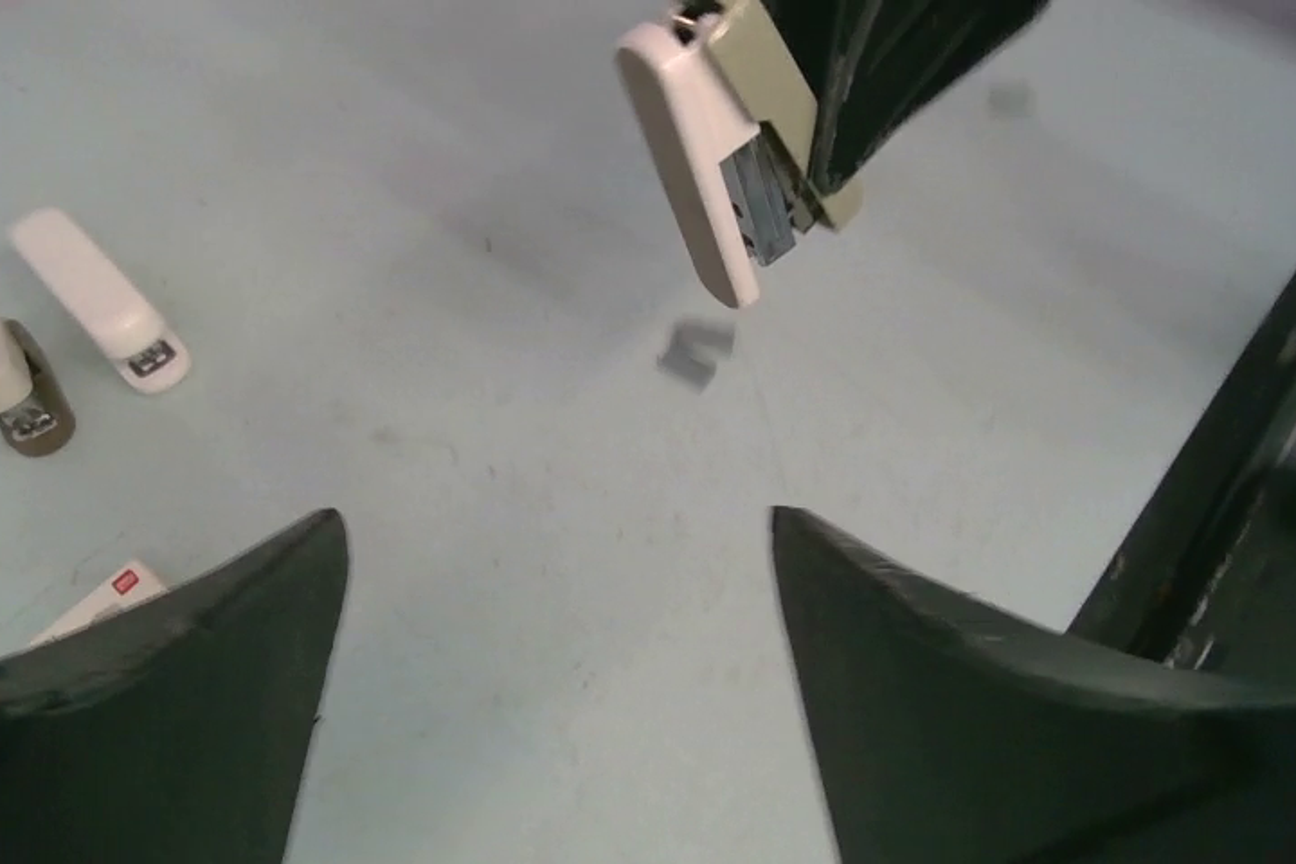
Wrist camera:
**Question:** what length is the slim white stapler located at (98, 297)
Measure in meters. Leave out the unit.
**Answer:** 0.107

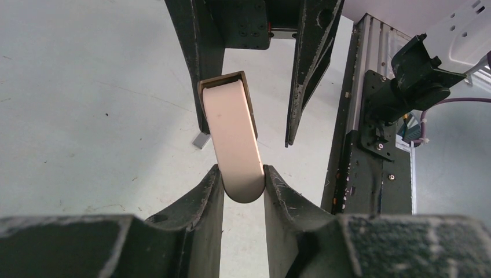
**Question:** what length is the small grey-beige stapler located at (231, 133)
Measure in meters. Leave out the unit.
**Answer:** 0.071

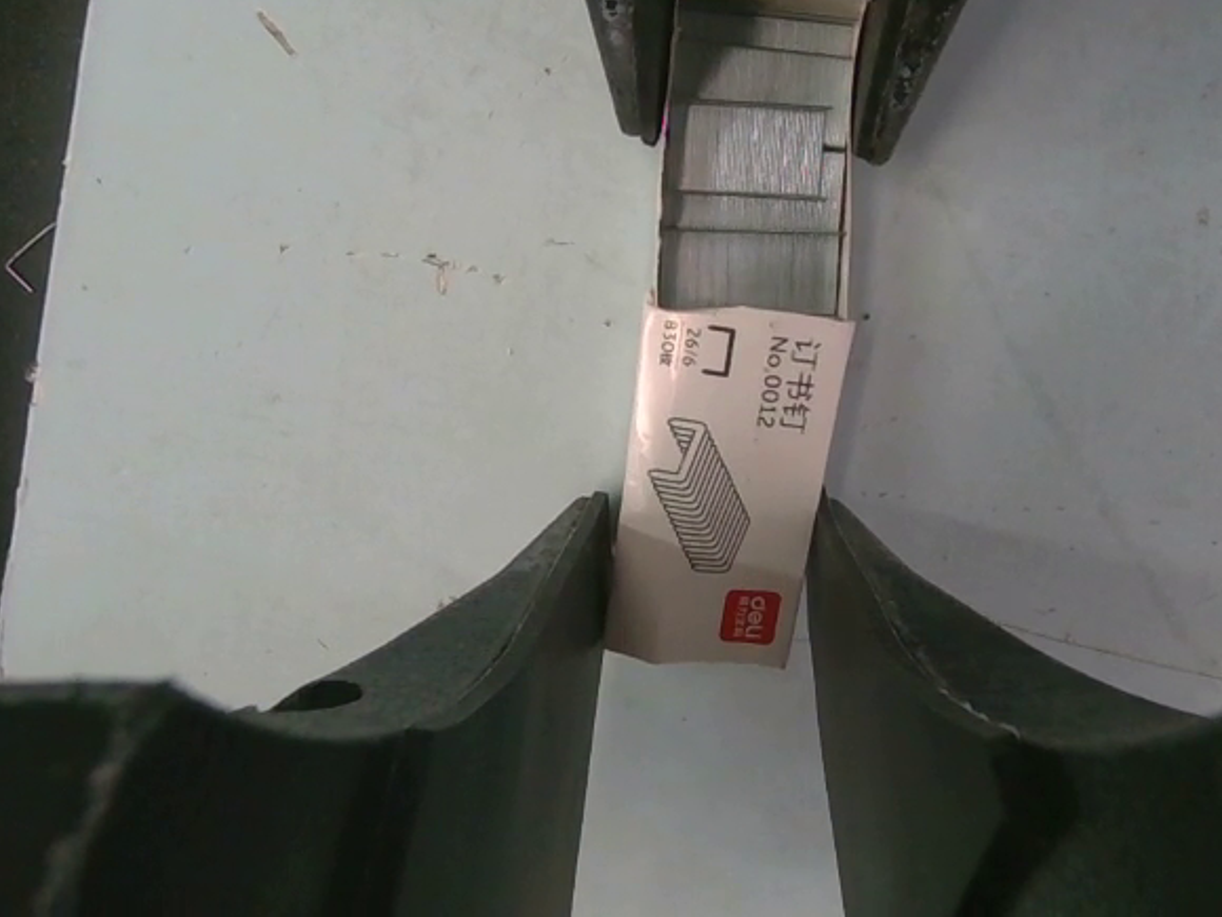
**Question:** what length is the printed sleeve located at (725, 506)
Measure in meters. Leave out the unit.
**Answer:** 0.052

